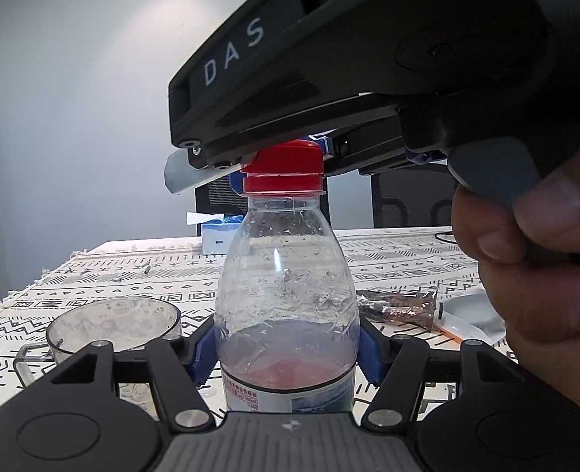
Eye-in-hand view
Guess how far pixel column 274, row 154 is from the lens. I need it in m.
0.110
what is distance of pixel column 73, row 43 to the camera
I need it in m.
1.166
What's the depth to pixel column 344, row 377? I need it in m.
0.115
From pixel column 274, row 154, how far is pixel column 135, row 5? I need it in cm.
176.1
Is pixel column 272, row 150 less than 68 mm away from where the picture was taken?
No
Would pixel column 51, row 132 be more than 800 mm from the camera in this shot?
Yes
